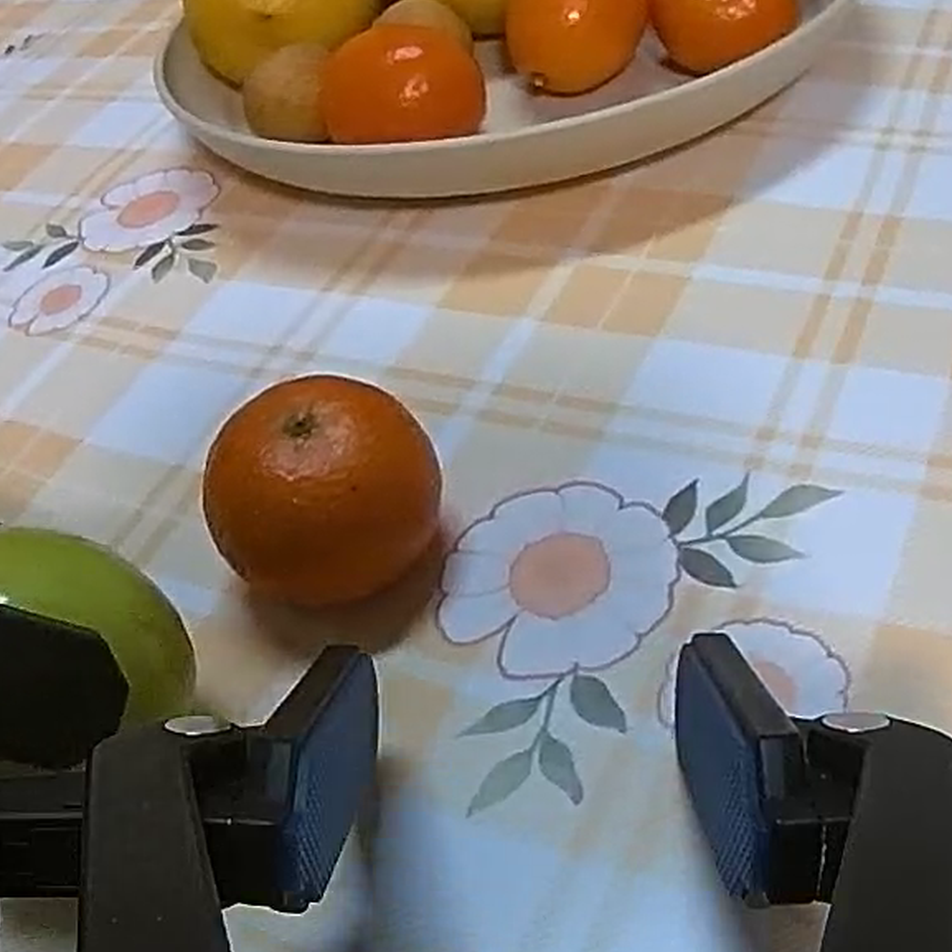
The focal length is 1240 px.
Question: Check whether the width of the tangerine located at [322, 490] is under 6 cm. Return a boolean.
Answer: True

Question: what is distance of the beige plate located at [533, 139] to the camera
Give it in cm. No need to be exact.
Answer: About 25 cm

Question: Determine the distance from the tangerine located at [322, 490] to the beige plate located at [533, 139]. Give it in cm. No need to be exact.
Answer: About 10 cm

